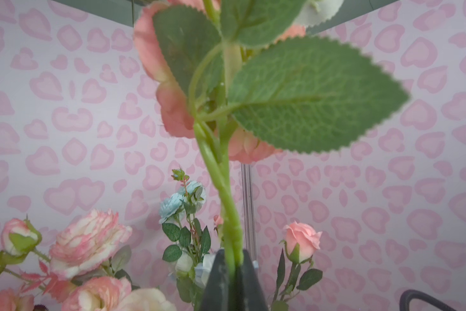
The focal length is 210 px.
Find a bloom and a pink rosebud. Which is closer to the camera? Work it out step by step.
Bloom: pixel (87, 243), depth ≈ 20.4 cm
Pink rosebud: pixel (302, 235), depth ≈ 34.4 cm
Compare the depths: 20.4 < 34.4
Closer to the camera: bloom
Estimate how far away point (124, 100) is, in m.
0.611
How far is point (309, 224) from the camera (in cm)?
75.7
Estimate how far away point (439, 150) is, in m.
0.527
